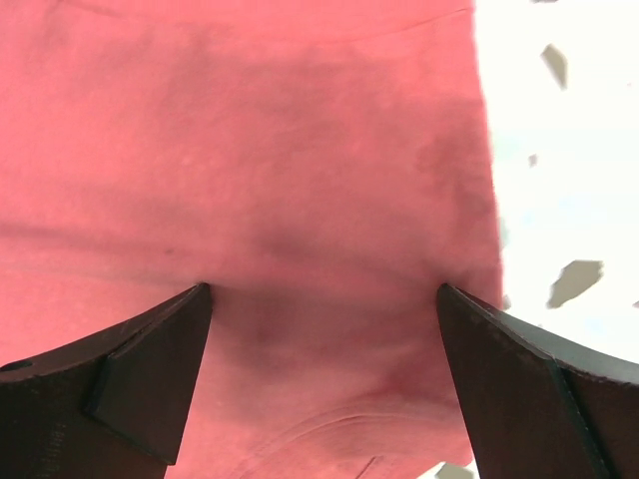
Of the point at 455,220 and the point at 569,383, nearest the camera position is the point at 569,383.
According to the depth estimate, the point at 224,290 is 15 cm from the camera.
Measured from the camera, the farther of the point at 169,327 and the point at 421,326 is the point at 421,326.
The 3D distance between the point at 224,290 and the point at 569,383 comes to 12 cm.
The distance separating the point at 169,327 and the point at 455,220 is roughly 10 cm.
